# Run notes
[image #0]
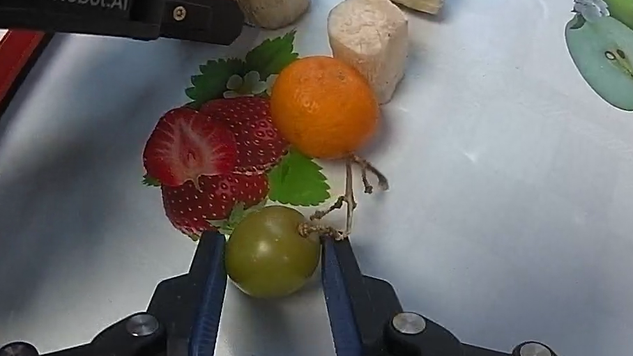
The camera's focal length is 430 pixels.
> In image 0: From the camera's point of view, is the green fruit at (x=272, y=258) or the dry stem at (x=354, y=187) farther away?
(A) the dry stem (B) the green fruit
(A) the dry stem
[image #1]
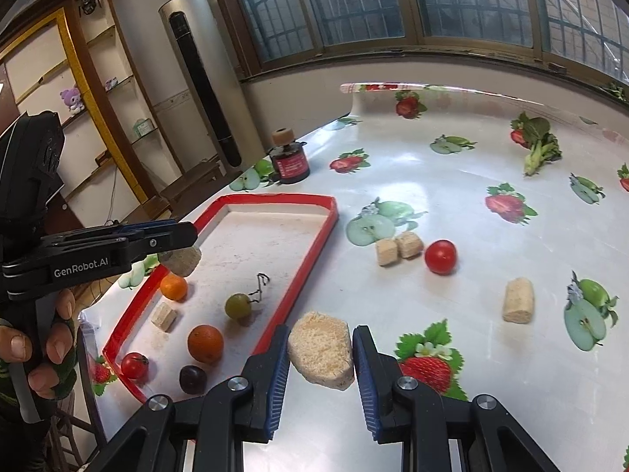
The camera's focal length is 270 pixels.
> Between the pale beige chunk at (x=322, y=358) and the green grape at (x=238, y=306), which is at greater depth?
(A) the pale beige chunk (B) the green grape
(B) the green grape
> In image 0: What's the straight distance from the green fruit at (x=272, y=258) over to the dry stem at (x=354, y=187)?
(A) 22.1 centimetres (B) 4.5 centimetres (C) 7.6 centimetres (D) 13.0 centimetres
(B) 4.5 centimetres
